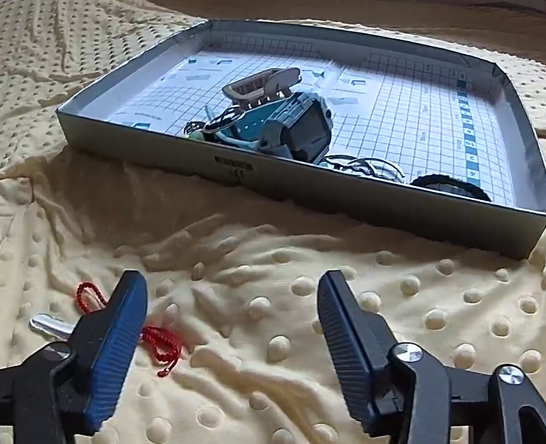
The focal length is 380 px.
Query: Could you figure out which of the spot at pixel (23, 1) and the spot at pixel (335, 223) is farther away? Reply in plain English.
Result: That would be the spot at pixel (23, 1).
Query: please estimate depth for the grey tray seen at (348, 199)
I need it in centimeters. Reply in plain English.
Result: I'd say 19.3 centimetres.
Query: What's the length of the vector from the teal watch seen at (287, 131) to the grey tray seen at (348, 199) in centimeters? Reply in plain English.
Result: Estimated: 4.8 centimetres.
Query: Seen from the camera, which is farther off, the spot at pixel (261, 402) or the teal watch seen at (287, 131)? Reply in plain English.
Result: The teal watch seen at (287, 131) is further away.
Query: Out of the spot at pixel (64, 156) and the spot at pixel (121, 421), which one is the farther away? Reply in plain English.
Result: The farther one is the spot at pixel (64, 156).
